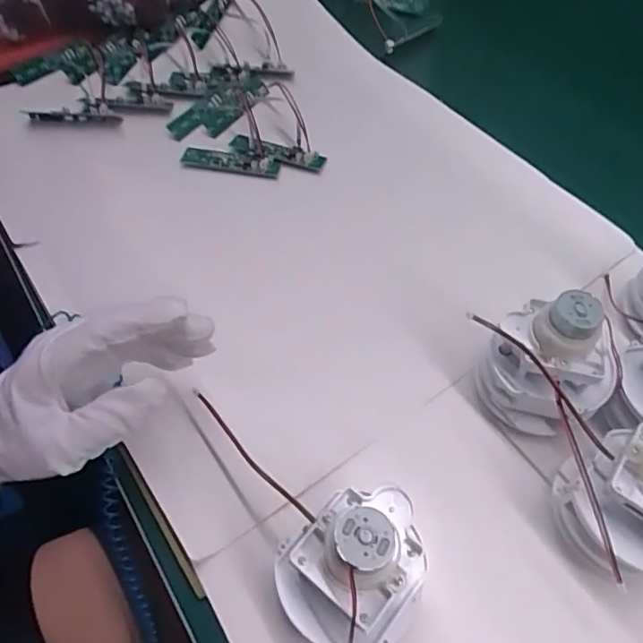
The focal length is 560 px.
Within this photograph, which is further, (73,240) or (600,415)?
(73,240)

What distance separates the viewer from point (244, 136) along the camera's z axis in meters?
0.475

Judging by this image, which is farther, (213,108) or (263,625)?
(213,108)

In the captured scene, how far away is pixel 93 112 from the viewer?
0.489 meters

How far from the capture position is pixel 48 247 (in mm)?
577

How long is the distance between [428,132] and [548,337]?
0.299 m

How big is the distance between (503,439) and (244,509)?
155 millimetres

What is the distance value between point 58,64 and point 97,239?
0.168 metres

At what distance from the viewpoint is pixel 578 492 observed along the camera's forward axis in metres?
0.275

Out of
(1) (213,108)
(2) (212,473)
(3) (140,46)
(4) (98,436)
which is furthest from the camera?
(3) (140,46)

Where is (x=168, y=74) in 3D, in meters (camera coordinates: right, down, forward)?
(-0.148, -0.240, 0.540)

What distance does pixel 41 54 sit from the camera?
541mm

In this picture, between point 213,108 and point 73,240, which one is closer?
point 213,108

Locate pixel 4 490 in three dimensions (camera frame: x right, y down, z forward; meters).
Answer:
(-0.188, 0.100, 0.329)

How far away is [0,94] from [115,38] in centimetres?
12.4

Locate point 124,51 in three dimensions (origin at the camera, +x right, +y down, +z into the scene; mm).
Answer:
(-195, -267, 549)

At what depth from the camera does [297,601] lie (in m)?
0.250

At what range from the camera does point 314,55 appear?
591 millimetres

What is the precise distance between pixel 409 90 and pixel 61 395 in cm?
42.0

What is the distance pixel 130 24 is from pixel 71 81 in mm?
86

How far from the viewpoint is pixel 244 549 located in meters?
0.293

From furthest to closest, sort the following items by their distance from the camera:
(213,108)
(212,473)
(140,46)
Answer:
(140,46) → (213,108) → (212,473)

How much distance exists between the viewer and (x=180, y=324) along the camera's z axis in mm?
273
